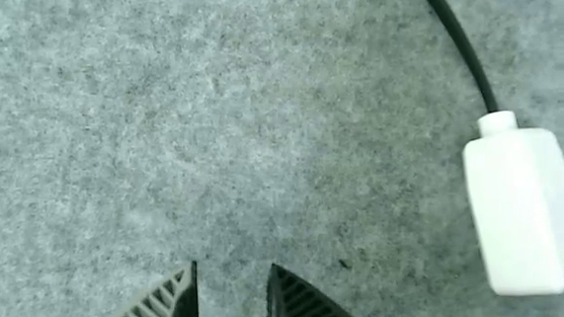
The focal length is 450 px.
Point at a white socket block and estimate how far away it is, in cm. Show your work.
Pixel: (515, 166)
Endpoints: (513, 113), (513, 294)
Size in pixels = 294 - 113 = 181 px
Real size ~ 5.7 cm
Distance from the camera = focal length * real size / size in pixels = 450 * 5.7 / 181 = 14.2 cm
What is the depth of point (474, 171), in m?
0.138
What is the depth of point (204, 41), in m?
0.158
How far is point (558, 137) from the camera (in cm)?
15.8
